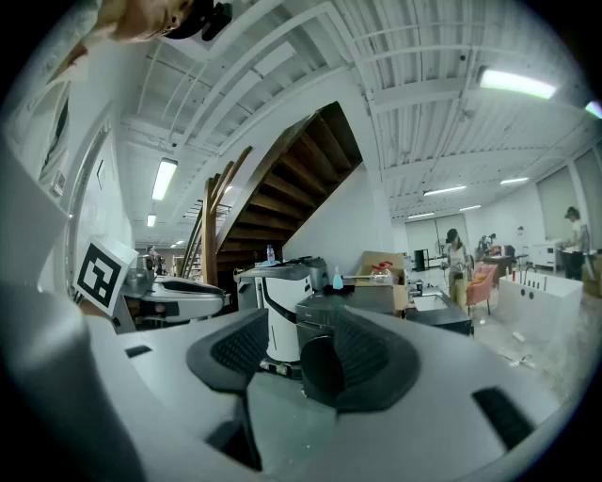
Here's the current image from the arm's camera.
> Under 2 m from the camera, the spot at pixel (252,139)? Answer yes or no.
yes
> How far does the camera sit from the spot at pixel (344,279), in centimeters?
138.4 cm or so.
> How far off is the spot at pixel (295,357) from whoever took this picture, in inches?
I'd estimate 39.6 in.
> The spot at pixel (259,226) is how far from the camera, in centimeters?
205.9 cm from the camera.
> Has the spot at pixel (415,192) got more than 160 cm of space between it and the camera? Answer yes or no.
yes
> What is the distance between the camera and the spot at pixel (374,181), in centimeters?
Close to 217.9 cm.
